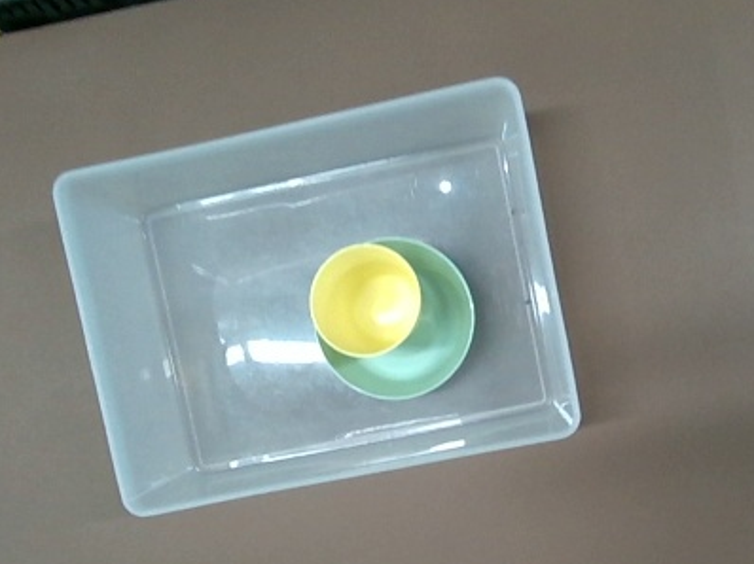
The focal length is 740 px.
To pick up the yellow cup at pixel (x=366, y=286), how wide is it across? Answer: Roughly 0.075 m.
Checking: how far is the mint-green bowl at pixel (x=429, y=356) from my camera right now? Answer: It's roughly 0.544 m from the lens.
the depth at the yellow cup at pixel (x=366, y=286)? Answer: About 0.517 m from the camera.
